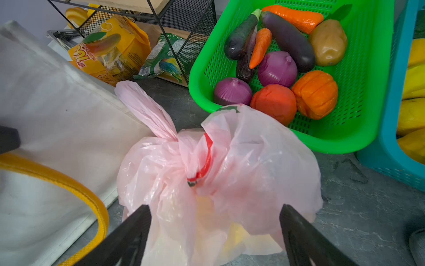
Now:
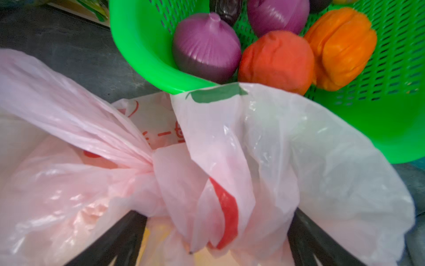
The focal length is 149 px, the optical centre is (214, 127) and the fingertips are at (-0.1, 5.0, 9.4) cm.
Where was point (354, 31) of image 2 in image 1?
[318, 82]
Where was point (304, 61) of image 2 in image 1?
[286, 99]
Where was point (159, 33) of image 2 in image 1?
[207, 87]
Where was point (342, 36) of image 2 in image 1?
[311, 85]
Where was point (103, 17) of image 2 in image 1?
[181, 81]
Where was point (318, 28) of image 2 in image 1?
[298, 82]
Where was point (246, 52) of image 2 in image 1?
[254, 95]
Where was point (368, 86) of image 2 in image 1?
[340, 116]
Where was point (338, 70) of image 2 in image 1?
[313, 105]
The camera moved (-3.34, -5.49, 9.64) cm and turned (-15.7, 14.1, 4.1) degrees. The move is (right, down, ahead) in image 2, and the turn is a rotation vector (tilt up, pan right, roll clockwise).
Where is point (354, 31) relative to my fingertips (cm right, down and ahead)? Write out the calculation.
In image 1: (318, 82)
Lens distortion: small
With the camera's turn undone = (318, 82) rotated by (15.7, -14.1, -4.1) degrees = (275, 35)
Parallax in x = 275 - 354 = -79 px
Pixels from centre = 275 - 214 = 61 px
Depth = (focal length * move right - pixels from centre * move ahead) / parallax = (149 * (-3.34) - 61 * 9.64) / (-79) = (-497.66 - 588.04) / (-79) = -1085.7 / (-79) = 13.7 cm
Right of the camera: about 12.9 cm
Down from the camera: about -8.3 cm
Offset = (right, down, depth) - fingertips = (12.9, -8.3, 13.7) - (-0.1, 5.0, 9.4) = (13.0, -13.3, 4.3) cm
Would the fingertips close on that exact spot? no
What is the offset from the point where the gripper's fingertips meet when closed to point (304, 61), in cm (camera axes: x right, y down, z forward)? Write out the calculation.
In image 1: (286, 99)
Lens distortion: small
With the camera's turn undone = (286, 99) rotated by (15.7, -14.1, -4.1) degrees = (246, 54)
Parallax in x = 246 - 304 = -58 px
Pixels from centre = 246 - 214 = 32 px
Depth = (focal length * move right - pixels from centre * move ahead) / parallax = (149 * (-3.34) - 32 * 9.64) / (-58) = (-497.66 - 308.48) / (-58) = -806.14 / (-58) = 13.9 cm
Right of the camera: about 8.4 cm
Down from the camera: about -5.8 cm
Offset = (right, down, depth) - fingertips = (8.4, -5.8, 13.9) - (-0.1, 5.0, 9.4) = (8.5, -10.8, 4.5) cm
Would the fingertips close on that exact spot? no
